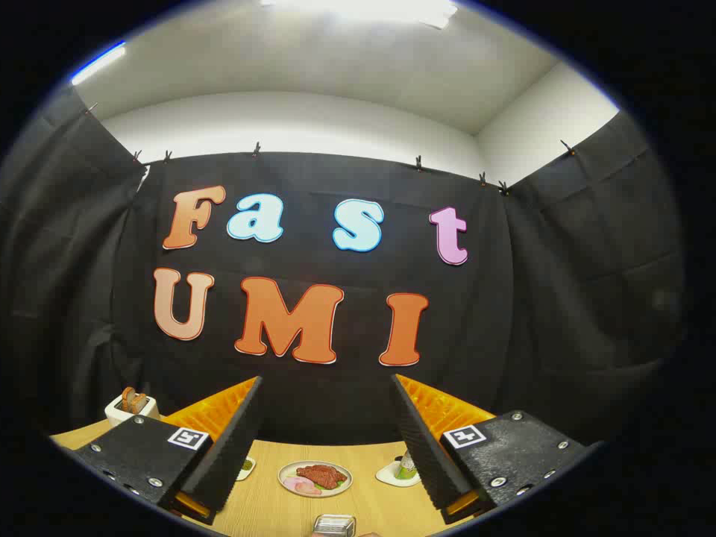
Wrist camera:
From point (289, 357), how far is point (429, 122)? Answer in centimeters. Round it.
Around 210 cm.
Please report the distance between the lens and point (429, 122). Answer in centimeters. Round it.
Around 161 cm.
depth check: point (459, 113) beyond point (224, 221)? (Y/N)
Y.
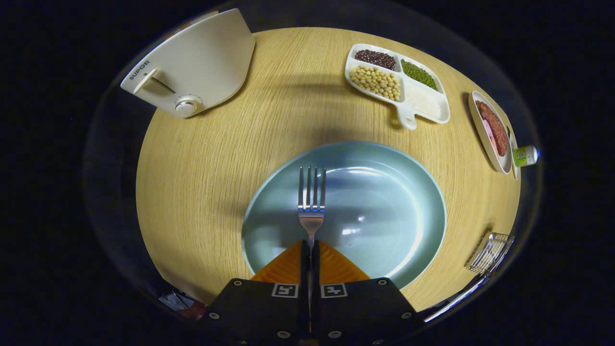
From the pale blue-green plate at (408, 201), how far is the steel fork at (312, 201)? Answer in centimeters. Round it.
Around 10 cm.
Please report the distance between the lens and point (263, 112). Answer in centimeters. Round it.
Around 16 cm.
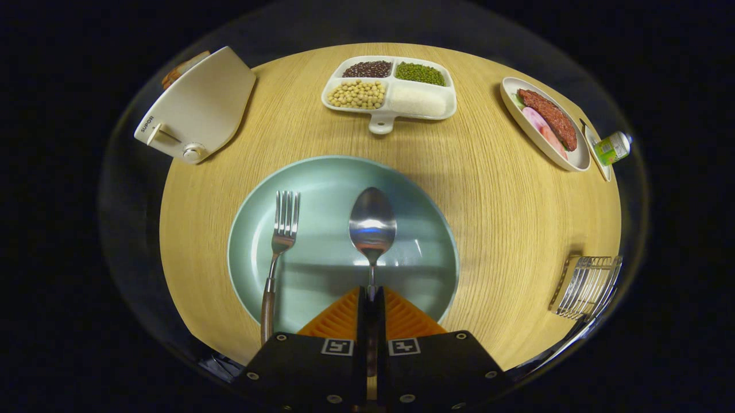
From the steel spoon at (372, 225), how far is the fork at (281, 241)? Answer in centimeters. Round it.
Around 9 cm.
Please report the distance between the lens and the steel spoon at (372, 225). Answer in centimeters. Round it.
Around 15 cm.
